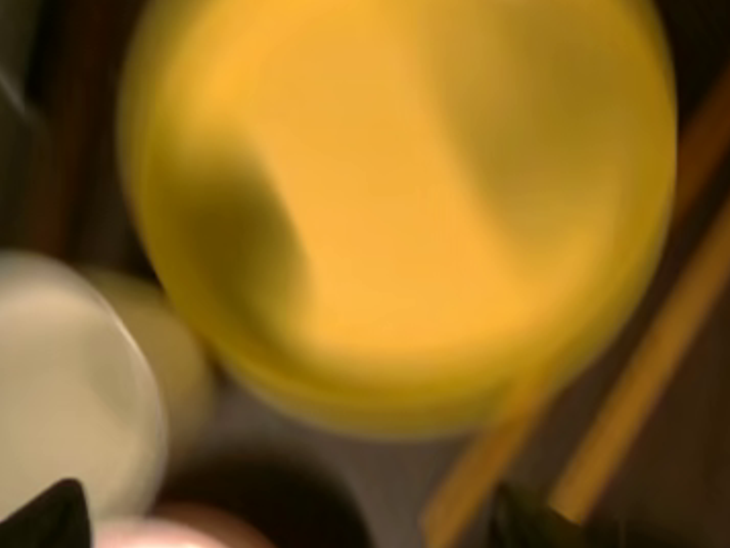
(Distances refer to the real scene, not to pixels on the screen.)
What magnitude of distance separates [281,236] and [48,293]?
0.298 feet

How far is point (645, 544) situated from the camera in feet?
0.805

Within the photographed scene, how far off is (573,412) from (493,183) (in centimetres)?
8.7

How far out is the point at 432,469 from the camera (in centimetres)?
25.1

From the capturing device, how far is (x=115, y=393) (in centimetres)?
18.8

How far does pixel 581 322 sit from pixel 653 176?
0.055 meters

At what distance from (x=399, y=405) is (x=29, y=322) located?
0.135 meters

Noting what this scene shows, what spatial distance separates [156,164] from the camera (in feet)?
0.798

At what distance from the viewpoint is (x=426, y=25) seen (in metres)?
0.250

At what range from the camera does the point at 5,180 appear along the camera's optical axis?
244 millimetres

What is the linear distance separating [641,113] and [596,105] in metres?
0.015

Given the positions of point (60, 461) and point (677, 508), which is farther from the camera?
point (677, 508)

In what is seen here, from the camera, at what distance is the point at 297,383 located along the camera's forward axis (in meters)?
0.249

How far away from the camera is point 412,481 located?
0.828ft

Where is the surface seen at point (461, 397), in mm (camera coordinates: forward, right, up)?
(249, 34, -46)

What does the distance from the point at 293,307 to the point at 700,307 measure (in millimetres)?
143

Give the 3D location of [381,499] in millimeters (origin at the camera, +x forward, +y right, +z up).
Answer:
(253, 6, -86)

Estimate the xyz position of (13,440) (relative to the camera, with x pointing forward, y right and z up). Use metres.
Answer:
(0.185, -0.105, -0.050)

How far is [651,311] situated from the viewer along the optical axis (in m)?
0.245

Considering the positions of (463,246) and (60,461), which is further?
(463,246)

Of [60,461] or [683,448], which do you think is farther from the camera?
[683,448]
